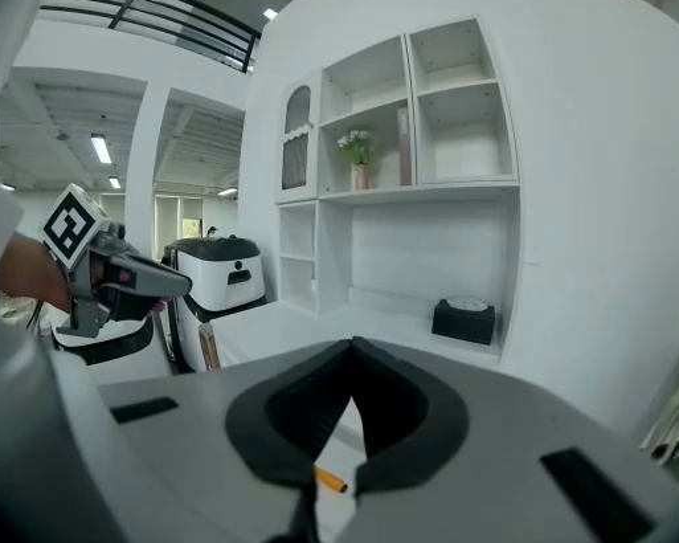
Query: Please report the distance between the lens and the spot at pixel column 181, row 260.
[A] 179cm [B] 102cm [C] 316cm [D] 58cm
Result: [B]
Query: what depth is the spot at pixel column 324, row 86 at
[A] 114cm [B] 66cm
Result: [B]
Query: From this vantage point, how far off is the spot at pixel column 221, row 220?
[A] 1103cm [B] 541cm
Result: [B]
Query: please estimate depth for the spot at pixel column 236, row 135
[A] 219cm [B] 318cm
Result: [A]
